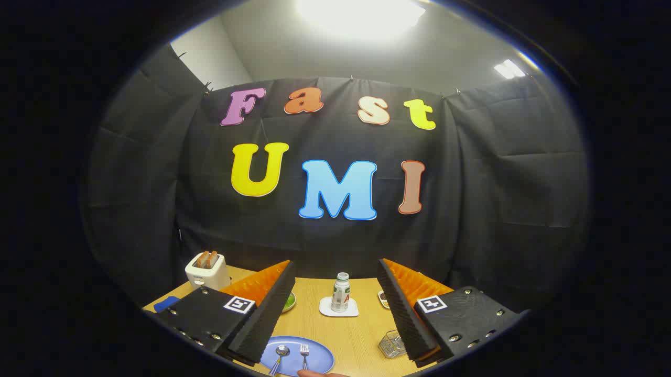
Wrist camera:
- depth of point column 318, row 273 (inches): 27.8
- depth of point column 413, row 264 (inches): 29.2
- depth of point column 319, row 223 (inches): 28.2
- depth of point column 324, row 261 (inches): 27.9
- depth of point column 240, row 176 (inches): 27.7
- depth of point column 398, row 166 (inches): 29.6
